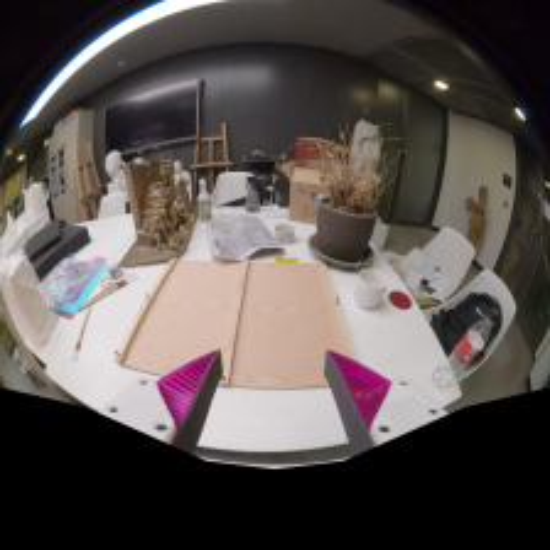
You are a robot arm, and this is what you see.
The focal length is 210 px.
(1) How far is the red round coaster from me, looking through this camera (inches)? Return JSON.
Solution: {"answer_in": 24.3}
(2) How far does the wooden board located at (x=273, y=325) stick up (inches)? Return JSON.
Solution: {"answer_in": 0.7}
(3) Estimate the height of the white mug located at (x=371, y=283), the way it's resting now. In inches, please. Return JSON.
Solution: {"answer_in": 3.4}
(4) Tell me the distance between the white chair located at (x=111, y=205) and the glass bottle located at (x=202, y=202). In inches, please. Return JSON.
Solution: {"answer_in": 56.8}
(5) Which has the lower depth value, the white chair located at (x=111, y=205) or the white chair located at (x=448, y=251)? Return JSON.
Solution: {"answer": "white chair located at (x=448, y=251)"}
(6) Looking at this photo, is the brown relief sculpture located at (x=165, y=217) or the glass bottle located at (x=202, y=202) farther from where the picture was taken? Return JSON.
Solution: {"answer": "glass bottle"}
